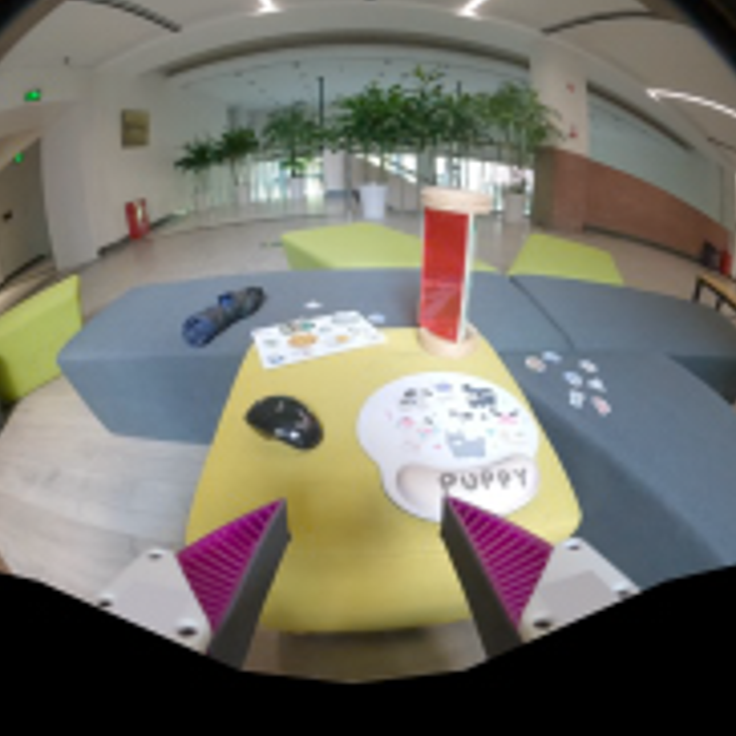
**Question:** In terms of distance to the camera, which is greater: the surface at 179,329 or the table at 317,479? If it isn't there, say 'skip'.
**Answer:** surface at 179,329

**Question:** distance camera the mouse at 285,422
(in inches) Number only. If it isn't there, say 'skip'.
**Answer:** 15.1

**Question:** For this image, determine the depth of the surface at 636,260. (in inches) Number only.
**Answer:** 126.0

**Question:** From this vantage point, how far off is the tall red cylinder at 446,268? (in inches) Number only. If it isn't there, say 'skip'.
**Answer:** 19.5

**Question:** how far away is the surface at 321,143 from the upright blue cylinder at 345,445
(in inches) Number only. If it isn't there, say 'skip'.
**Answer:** skip

